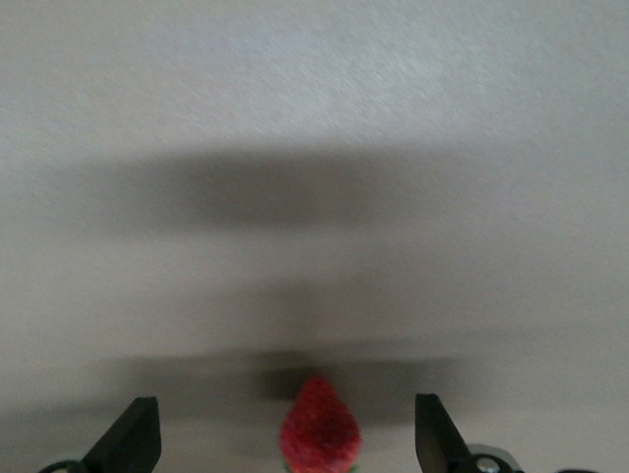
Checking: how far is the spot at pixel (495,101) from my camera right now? 146mm
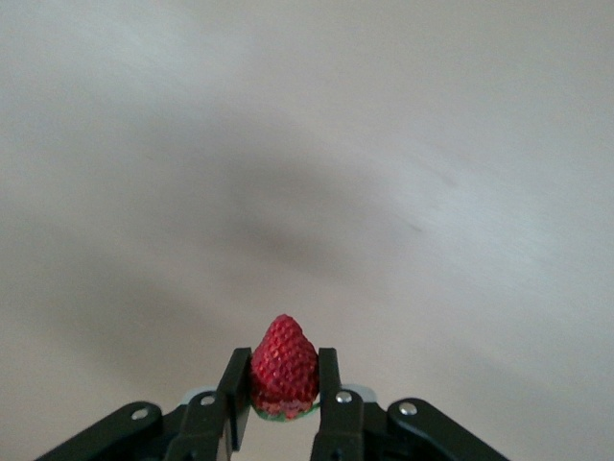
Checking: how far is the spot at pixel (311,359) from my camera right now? 144mm
